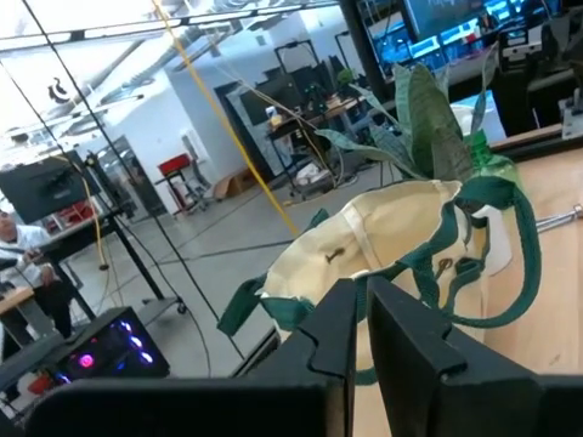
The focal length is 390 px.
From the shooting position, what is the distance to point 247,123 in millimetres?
5370

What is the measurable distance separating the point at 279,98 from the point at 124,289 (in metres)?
2.938

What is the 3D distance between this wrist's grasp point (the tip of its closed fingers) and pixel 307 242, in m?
0.232

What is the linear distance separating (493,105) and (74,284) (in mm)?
2923

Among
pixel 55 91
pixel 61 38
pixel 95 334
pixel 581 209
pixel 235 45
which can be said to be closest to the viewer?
pixel 581 209

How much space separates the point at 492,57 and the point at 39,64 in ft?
18.494

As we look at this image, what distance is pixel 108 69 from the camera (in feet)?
17.969

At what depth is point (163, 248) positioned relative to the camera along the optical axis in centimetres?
460.7

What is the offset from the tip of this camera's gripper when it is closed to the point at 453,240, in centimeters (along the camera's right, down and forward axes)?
(8.8, -0.6, 14.1)

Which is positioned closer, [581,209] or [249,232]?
[581,209]

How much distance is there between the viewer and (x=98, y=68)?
5.410 meters

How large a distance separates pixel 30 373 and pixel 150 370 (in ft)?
2.039

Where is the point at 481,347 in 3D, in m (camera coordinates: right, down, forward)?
(0.032, 0.022, 0.063)

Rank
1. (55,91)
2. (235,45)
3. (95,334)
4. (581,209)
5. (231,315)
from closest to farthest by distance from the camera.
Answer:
(231,315)
(581,209)
(95,334)
(55,91)
(235,45)

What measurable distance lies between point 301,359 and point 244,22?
6148mm

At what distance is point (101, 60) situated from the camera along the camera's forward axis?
17.897 feet

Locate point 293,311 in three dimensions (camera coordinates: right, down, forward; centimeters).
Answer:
(0.2, 5.5, 23.2)

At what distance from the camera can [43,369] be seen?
2.121m

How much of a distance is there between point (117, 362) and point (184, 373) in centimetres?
36.7

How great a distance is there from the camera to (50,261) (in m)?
2.742

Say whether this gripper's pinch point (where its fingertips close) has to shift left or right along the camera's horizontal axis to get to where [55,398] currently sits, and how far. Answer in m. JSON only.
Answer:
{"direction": "left", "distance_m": 0.040}

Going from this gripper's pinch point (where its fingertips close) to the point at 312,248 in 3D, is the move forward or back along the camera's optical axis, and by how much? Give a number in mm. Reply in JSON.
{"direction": "forward", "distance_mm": 229}

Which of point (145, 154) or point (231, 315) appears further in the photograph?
point (145, 154)

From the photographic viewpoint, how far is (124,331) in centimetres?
228.6

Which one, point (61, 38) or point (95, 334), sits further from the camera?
point (61, 38)

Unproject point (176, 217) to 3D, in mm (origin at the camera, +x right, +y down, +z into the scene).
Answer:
(-1697, -8, 5999)

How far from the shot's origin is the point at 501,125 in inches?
38.63
